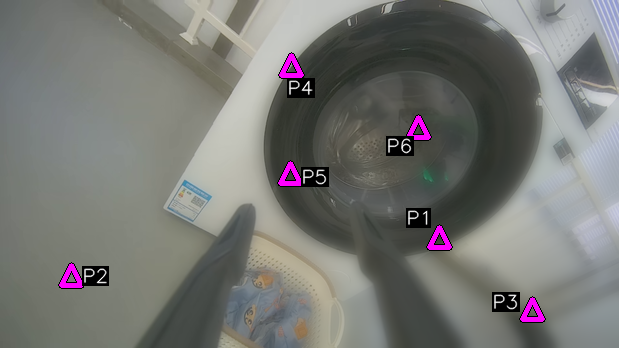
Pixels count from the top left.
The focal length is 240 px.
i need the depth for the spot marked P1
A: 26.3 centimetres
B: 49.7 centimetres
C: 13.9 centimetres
B

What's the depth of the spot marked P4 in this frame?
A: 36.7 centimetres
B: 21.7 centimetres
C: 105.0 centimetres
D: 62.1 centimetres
A

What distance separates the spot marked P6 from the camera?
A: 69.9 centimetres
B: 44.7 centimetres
B

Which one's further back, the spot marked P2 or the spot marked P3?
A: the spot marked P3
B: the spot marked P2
A

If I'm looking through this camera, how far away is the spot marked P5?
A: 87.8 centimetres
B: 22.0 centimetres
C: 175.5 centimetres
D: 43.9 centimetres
D

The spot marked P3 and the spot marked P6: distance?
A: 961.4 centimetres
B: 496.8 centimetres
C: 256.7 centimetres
C

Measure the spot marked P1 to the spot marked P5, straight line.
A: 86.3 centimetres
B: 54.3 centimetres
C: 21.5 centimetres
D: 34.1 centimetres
D

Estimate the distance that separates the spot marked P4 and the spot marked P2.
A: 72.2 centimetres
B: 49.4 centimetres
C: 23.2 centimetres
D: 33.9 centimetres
B

